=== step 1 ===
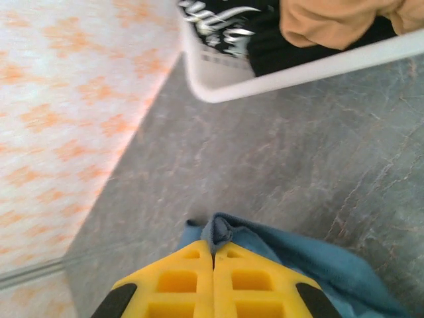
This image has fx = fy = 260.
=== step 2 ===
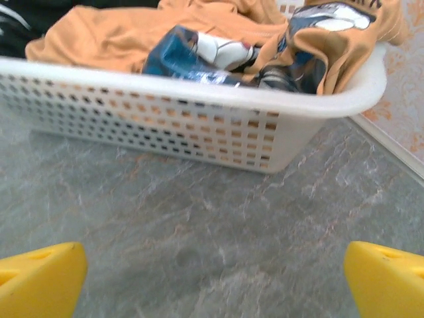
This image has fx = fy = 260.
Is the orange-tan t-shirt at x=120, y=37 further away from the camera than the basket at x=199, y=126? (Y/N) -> Y
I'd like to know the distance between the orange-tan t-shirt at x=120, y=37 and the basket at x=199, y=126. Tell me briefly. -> 104 mm or so.
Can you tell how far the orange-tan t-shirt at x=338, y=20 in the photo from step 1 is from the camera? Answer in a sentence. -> The depth is 197 mm.
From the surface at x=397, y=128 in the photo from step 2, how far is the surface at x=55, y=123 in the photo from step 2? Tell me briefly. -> Close to 362 mm.
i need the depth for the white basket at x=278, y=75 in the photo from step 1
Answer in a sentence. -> The depth is 207 mm.
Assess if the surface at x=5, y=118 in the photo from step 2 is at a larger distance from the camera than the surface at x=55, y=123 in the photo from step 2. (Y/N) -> Y
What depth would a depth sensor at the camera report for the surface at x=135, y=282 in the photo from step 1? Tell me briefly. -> Estimated at 64 mm.
